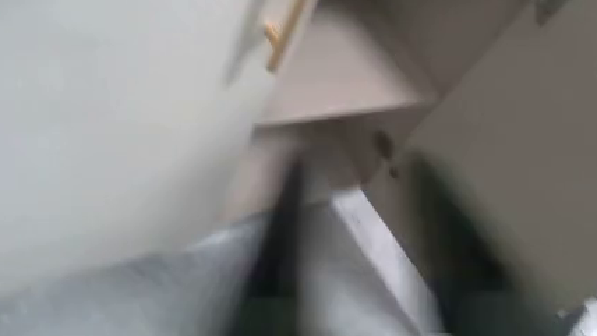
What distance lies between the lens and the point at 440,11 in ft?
2.565

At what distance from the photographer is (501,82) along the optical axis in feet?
2.306

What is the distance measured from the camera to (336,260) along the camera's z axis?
0.966 metres

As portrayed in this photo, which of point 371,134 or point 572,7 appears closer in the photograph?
point 572,7

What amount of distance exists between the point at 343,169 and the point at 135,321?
495 mm

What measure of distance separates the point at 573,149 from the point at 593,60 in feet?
0.419

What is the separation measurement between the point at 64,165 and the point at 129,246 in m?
0.261

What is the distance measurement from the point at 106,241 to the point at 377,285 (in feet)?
1.881

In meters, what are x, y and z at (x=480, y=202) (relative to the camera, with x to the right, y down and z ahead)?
(0.323, 0.061, 0.786)

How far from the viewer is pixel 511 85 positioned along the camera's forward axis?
0.687 meters

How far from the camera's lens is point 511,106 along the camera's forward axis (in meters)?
0.696

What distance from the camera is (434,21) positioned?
2.604ft

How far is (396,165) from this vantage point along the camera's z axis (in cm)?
92.5

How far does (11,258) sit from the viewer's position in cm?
58.4

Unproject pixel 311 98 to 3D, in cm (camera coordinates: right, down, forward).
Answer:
(2.0, -10.1, 66.2)

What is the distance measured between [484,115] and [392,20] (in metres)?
0.266

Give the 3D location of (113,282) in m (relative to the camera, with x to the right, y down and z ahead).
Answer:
(-0.316, 0.197, 0.797)

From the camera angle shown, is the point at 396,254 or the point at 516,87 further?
the point at 396,254

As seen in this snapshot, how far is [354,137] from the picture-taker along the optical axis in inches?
40.02

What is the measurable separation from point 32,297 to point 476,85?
79.4 cm

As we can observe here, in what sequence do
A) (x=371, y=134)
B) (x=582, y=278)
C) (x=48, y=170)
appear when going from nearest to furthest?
1. (x=48, y=170)
2. (x=582, y=278)
3. (x=371, y=134)

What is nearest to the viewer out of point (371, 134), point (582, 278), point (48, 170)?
point (48, 170)

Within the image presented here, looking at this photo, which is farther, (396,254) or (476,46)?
(396,254)
